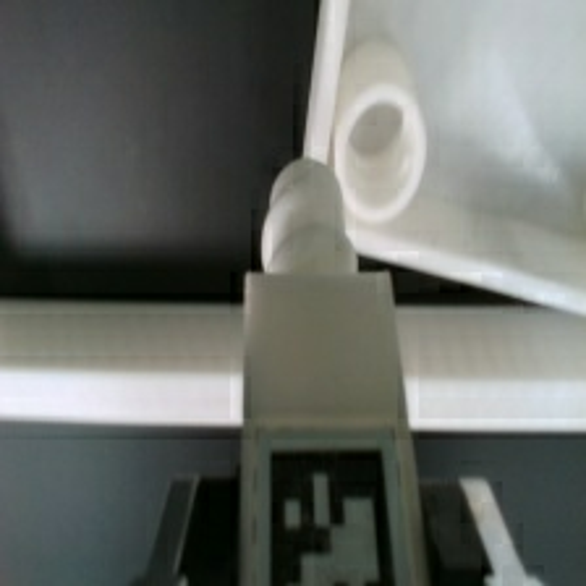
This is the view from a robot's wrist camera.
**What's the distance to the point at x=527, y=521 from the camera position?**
Approximately 28.1 centimetres

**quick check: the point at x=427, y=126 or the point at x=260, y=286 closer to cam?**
The point at x=260, y=286

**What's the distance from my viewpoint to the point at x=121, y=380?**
Approximately 19.6 centimetres

